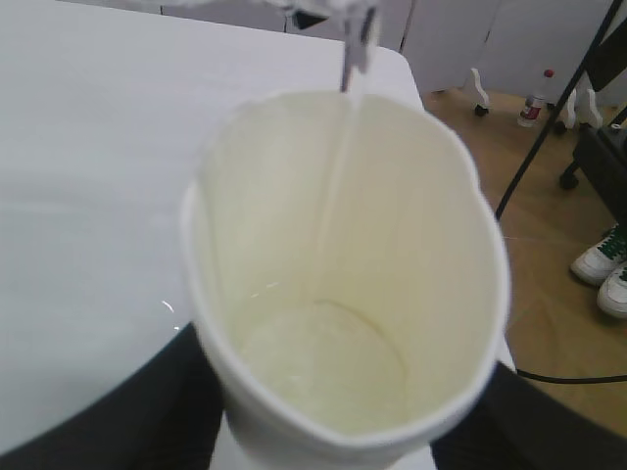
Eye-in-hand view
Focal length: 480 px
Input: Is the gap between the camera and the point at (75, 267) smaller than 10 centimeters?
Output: No.
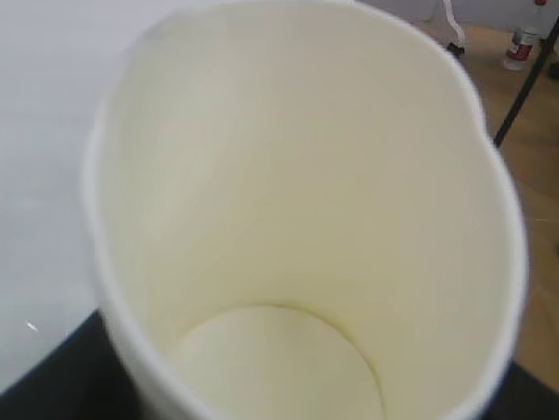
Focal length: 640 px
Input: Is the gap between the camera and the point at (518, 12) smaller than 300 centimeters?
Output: Yes.
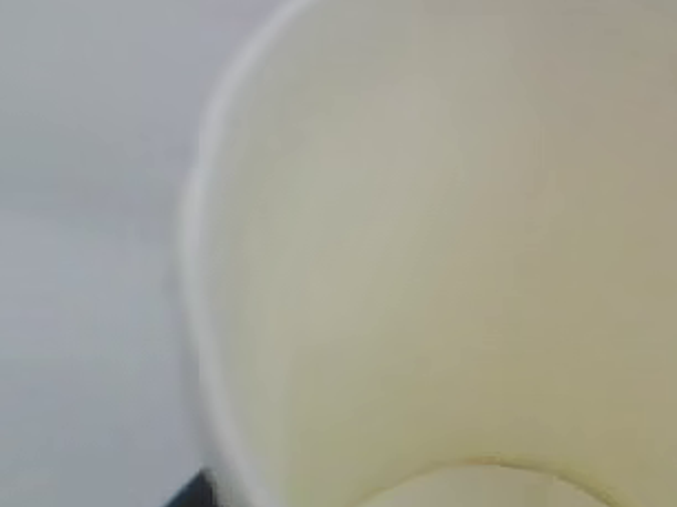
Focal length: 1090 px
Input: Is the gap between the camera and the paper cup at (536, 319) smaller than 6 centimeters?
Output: No.
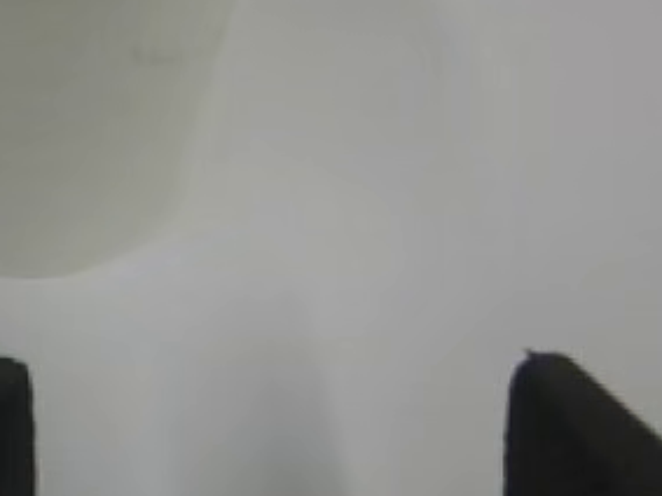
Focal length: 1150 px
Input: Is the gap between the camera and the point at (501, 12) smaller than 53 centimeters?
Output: Yes.
